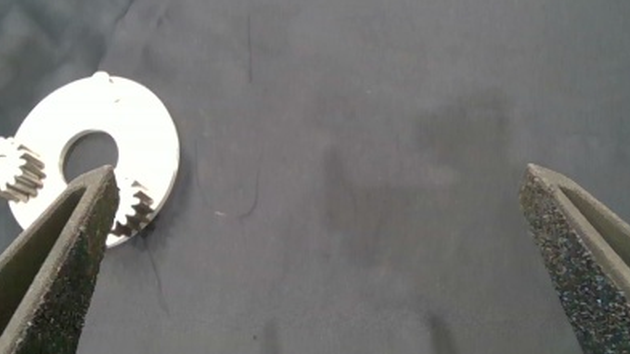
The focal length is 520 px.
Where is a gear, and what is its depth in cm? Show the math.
Pixel: (12, 170)
Endpoints: (0, 194), (19, 145)
Span in the image = √((19 - 0)² + (194 - 145)²) = 53 px
Actual span ≈ 3.8 cm
Distance = focal length · actual span / span in the image = 520 · 3.8 / 53 = 37.3 cm
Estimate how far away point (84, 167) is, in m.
0.399
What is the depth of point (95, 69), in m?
0.422
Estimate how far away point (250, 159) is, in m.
0.374
